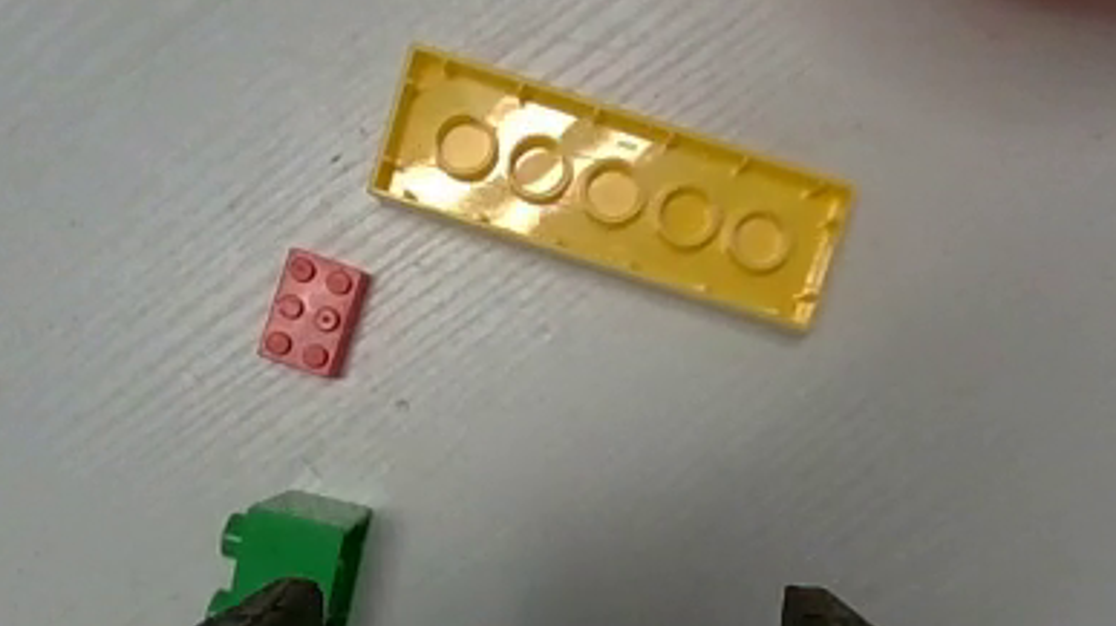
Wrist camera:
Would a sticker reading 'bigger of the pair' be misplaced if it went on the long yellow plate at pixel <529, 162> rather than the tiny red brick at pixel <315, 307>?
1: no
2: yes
1

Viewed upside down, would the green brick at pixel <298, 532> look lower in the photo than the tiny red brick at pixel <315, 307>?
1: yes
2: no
2

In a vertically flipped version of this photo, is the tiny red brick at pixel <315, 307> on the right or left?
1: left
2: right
1

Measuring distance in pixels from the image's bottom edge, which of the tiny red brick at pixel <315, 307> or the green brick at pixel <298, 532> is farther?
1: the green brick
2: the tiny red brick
2

